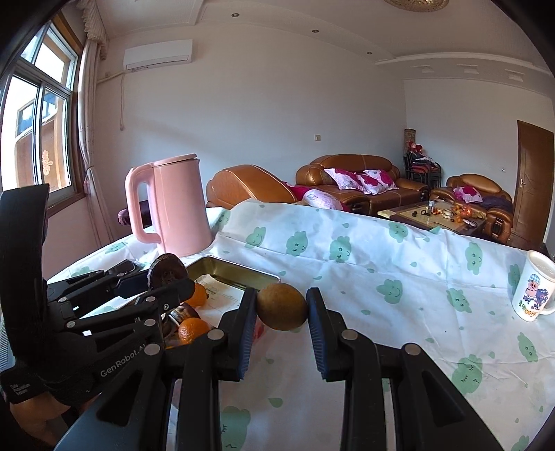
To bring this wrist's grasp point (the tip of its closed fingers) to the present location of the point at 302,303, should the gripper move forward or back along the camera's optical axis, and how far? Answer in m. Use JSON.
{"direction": "back", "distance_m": 0.019}

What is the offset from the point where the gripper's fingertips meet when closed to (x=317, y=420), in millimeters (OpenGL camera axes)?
(33, -124, -6)

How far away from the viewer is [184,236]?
1.406ft

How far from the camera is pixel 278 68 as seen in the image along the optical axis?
214.8 centimetres

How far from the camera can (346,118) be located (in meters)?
2.86

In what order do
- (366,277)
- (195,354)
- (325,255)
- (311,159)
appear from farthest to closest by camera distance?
(311,159)
(325,255)
(366,277)
(195,354)

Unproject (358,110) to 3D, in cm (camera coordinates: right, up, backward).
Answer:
(130.7, 213.5, -291.1)

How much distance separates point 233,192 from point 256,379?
4.712ft

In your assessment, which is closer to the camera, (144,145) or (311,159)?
(144,145)

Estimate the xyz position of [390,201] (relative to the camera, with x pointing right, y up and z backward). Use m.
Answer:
(1.392, 0.480, -2.413)

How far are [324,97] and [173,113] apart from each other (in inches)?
82.05

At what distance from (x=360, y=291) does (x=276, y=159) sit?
2561mm

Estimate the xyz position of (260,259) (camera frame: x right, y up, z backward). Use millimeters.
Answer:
(-37, -39, -408)

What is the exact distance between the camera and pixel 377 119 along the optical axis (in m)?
3.14

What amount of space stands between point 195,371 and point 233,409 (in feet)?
0.49

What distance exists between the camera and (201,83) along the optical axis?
6.025 ft

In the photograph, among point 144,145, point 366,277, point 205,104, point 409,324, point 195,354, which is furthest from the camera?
point 205,104

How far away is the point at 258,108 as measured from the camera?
226.1 cm

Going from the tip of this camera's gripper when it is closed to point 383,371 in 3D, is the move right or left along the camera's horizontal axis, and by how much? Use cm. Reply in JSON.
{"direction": "right", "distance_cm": 3.7}

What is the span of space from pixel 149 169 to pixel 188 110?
2.15 metres

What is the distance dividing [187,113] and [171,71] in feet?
1.99

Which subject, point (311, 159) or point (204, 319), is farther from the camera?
point (311, 159)

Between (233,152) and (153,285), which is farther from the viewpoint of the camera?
(233,152)

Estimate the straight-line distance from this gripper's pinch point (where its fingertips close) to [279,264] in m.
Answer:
0.26

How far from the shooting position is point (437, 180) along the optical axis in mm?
3137

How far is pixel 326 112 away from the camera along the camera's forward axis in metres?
2.68

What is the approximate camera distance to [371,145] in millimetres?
3237
